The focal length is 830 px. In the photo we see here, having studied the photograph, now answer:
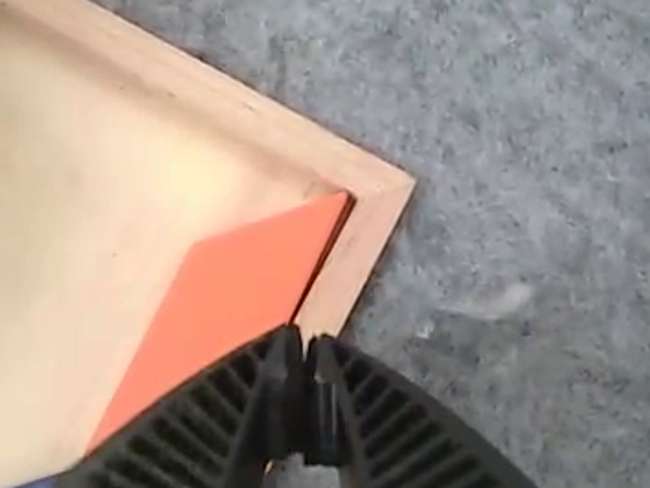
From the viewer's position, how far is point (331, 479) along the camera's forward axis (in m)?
0.176

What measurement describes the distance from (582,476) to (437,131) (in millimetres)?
84

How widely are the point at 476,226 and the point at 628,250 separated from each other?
37mm

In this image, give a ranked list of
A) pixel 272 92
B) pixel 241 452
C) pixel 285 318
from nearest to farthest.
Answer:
pixel 241 452 → pixel 285 318 → pixel 272 92

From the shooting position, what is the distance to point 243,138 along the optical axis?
0.610ft

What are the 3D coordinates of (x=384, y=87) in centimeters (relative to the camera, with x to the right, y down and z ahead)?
(1.4, -3.7, 19.5)

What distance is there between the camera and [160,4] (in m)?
0.195

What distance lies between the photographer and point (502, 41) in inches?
7.88

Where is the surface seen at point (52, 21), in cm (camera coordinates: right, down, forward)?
(-6.0, -5.0, 18.6)

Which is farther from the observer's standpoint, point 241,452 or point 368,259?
point 368,259

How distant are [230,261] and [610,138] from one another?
0.315 feet

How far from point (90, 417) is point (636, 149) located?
0.455 ft

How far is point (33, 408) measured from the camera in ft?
0.574

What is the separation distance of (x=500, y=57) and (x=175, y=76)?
0.255 feet

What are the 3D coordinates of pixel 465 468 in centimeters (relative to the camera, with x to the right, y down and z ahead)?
(1.7, 2.7, 10.0)

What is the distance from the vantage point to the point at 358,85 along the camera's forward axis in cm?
19.5

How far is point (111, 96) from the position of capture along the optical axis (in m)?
0.189

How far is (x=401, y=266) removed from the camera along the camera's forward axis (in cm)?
18.7

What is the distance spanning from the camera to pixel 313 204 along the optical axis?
0.590ft

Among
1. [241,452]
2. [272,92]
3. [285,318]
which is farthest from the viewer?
[272,92]

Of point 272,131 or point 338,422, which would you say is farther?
point 272,131

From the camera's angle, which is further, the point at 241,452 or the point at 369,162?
the point at 369,162

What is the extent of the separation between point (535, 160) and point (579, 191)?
0.013 meters
